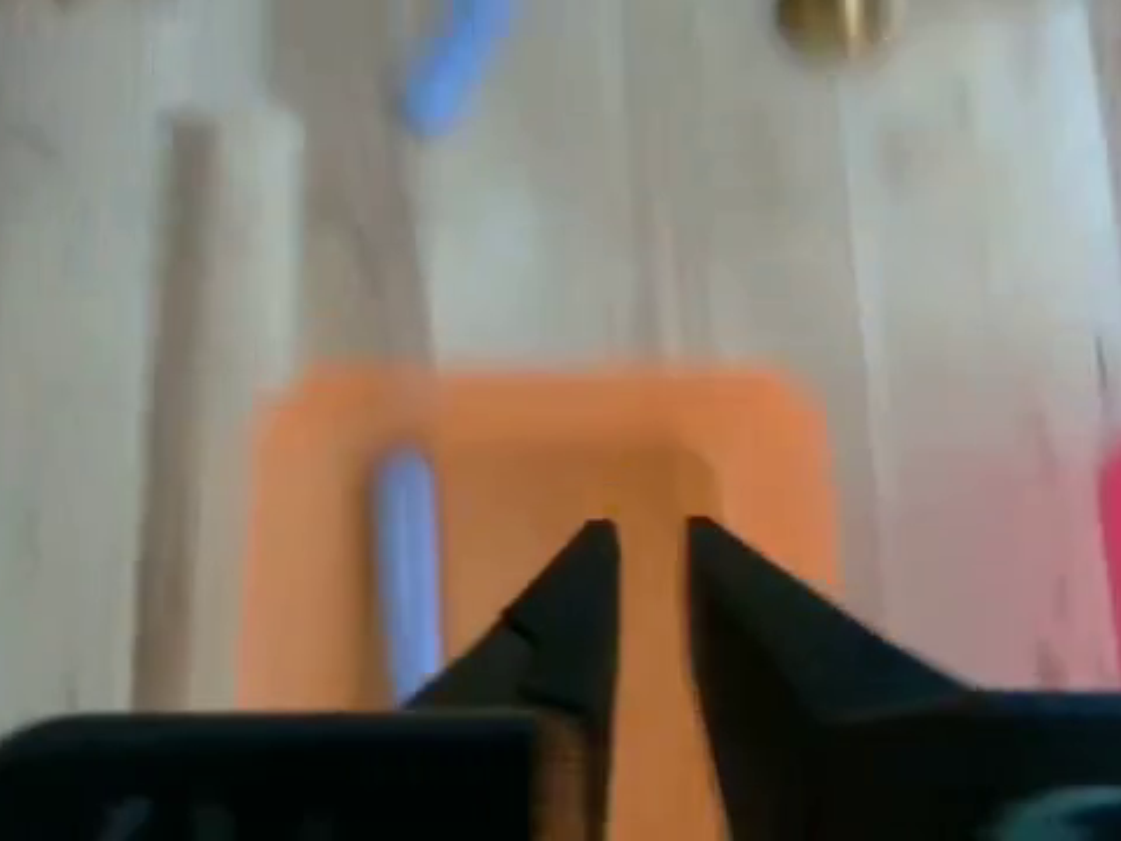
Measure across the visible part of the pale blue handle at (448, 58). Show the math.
Physical size: about 2.0 cm
Edges: (429, 47), (482, 78)
Apparent size = sqrt((482 - 429)^2 + (78 - 47)^2) = 61 px
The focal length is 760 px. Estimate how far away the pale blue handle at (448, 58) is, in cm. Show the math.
Distance from the camera = focal length * physical size / apparent size = 760 * 2.0 / 61 = 24.9 cm
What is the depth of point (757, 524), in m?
0.227
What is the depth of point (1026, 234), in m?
0.244
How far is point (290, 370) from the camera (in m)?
0.231
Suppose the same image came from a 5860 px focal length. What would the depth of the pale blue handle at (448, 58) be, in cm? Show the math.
Distance from the camera = focal length * physical size / apparent size = 5860 * 2.0 / 61 = 192.1 cm
